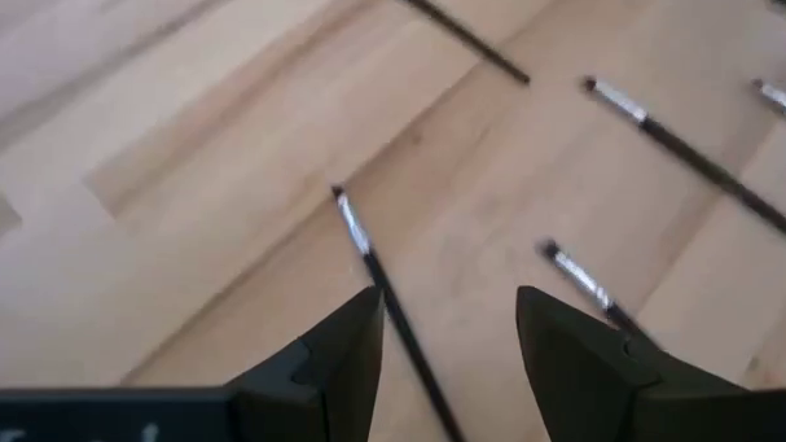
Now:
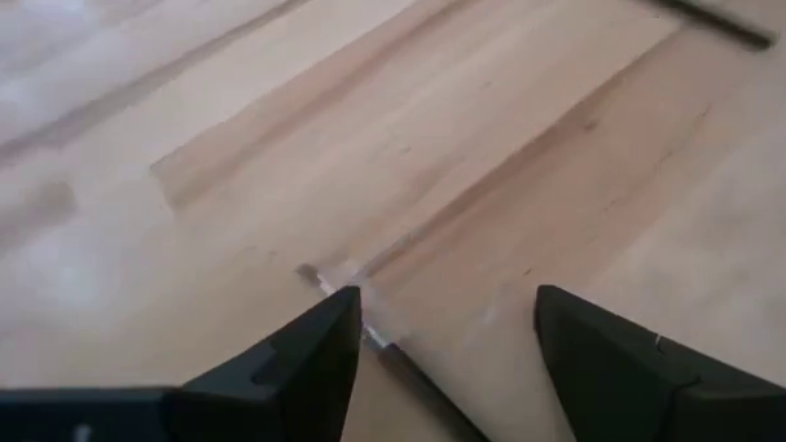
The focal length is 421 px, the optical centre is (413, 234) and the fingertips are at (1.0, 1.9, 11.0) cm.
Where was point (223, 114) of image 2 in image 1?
[141, 129]
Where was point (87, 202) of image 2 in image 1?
[28, 214]
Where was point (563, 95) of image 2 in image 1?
[402, 115]
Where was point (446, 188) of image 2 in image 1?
[321, 191]
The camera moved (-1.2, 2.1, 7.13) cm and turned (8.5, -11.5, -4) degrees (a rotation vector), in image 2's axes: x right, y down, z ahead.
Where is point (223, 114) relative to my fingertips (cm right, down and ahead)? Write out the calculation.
In image 1: (141, 129)
Lens distortion: small
Without the rotation = (141, 129) rotated by (-8.5, 11.5, 4) degrees = (258, 187)
Disparity in y = 187 - 114 = 73 px
Pixels from centre = 187 - 234 = -47 px
Depth = (focal length * move down - pixels from centre * move ahead) / disparity = (421 * 2.1 - (-47) * 7.13) / 73 = (884.1 - (-335.11)) / 73 = 1219.21 / 73 = 16.7 cm
Right of the camera = (x - centre x) * depth / focal length = (223 - 413) * 16.7 / 421 = -7.5 cm
Down from the camera = (y - centre y) * depth / focal length = (114 - 234) * 16.7 / 421 = -4.8 cm
From the fingertips = (right, down, depth) - fingertips = (-7.5, -4.8, 16.7) - (1.0, 1.9, 11.0) = (-8.5, -6.7, 5.7) cm
Between the fingers? no
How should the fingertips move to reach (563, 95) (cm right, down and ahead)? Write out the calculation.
In image 1: (402, 115)
Lens distortion: small
Without the rotation = (402, 115) rotated by (-8.5, 11.5, 4) degrees = (493, 181)
Disparity in y = 181 - 95 = 86 px
Pixels from centre = 181 - 234 = -53 px
Depth = (focal length * move down - pixels from centre * move ahead) / disparity = (421 * 2.1 - (-53) * 7.13) / 86 = (884.1 - (-377.89)) / 86 = 1261.99 / 86 = 14.7 cm
Right of the camera = (x - centre x) * depth / focal length = (563 - 413) * 14.7 / 421 = 5.2 cm
Down from the camera = (y - centre y) * depth / focal length = (95 - 234) * 14.7 / 421 = -4.9 cm
From the fingertips = (right, down, depth) - fingertips = (5.2, -4.9, 14.7) - (1.0, 1.9, 11.0) = (4.2, -6.8, 3.7) cm
Between the fingers? no
